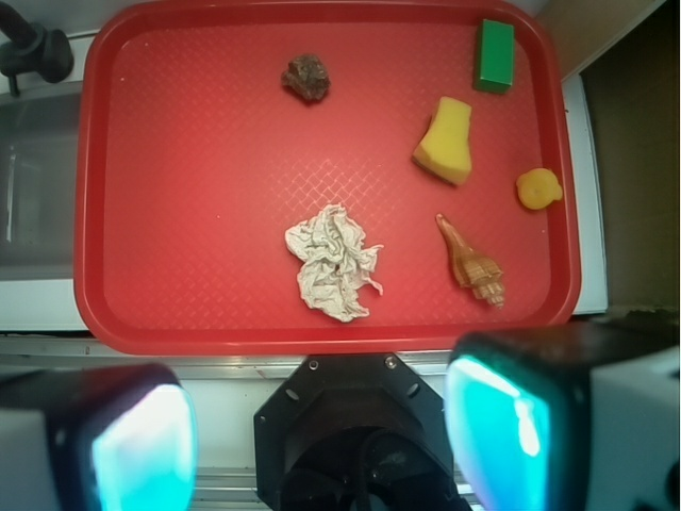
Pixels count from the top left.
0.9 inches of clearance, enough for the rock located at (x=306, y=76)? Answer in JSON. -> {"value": false}
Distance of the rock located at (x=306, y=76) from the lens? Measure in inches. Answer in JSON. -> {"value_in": 11.4}
